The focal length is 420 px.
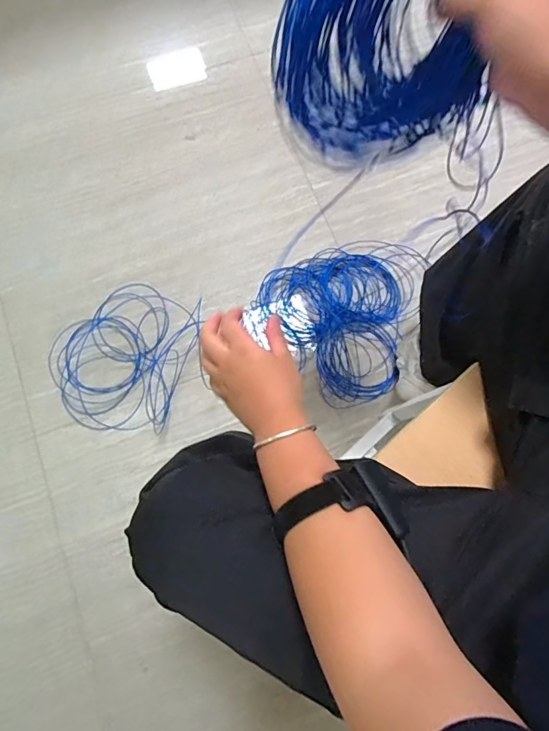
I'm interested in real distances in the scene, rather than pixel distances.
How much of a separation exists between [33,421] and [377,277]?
86.7 cm

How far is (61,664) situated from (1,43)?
1623 millimetres

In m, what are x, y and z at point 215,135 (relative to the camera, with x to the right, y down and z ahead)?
(-0.155, -0.598, 1.095)

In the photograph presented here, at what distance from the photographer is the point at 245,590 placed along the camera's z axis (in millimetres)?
365

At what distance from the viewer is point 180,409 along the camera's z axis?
94.8 cm

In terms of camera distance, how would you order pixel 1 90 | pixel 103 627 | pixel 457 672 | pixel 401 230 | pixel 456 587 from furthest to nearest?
pixel 1 90
pixel 401 230
pixel 103 627
pixel 456 587
pixel 457 672

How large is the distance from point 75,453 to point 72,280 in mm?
421

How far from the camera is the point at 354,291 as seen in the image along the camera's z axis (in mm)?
1006

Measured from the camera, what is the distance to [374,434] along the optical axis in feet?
2.74

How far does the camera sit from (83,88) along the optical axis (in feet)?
3.85

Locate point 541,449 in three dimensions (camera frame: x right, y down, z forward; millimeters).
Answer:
(257, 81, 404)

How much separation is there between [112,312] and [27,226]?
1.116 feet

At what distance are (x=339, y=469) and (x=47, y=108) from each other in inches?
52.25

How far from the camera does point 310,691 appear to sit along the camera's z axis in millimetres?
345

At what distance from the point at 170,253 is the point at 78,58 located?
69.3 centimetres

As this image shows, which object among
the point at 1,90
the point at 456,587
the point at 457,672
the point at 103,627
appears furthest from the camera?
the point at 1,90

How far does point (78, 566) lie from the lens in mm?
878

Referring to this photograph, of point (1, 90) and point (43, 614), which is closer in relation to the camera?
point (43, 614)

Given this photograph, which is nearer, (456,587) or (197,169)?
(456,587)

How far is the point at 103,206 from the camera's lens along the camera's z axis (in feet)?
3.52

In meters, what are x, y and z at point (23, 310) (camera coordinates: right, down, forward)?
(-0.608, -0.132, 1.018)

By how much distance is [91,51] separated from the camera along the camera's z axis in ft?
3.96
